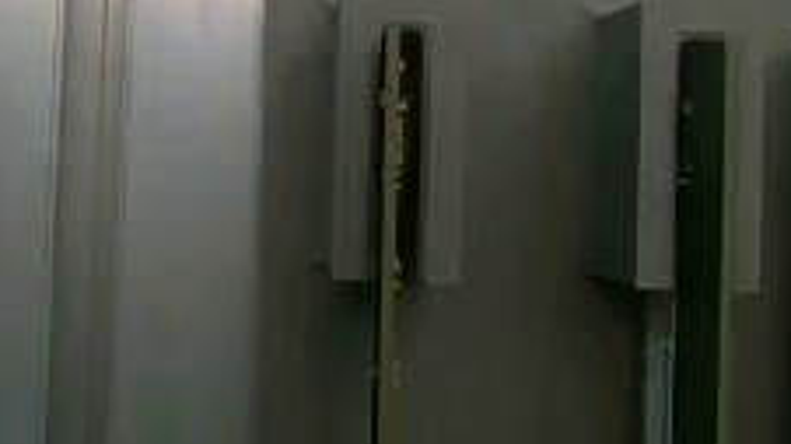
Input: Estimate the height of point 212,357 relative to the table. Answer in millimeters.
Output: ~0 mm
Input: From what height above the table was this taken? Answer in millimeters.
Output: ~194 mm
